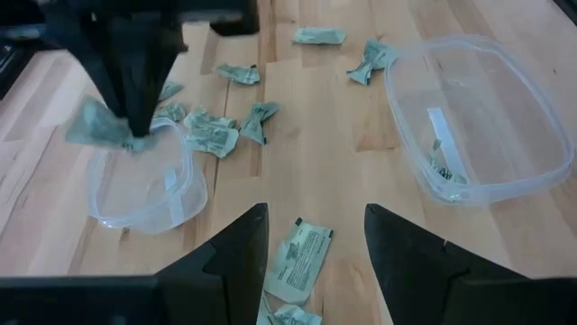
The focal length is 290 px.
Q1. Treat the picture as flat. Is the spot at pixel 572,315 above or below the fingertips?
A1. below

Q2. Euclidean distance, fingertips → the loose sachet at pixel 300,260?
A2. 4.7 inches

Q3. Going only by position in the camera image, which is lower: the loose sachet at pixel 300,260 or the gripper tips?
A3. the loose sachet at pixel 300,260

